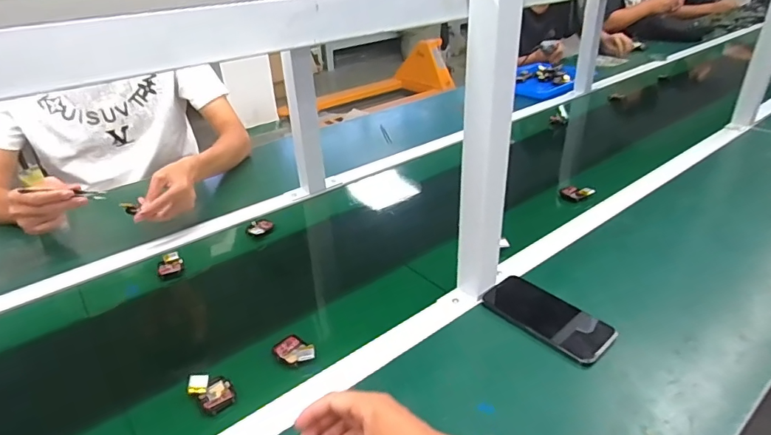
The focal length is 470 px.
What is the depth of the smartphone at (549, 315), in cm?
61.7
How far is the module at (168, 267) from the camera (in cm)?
75.4
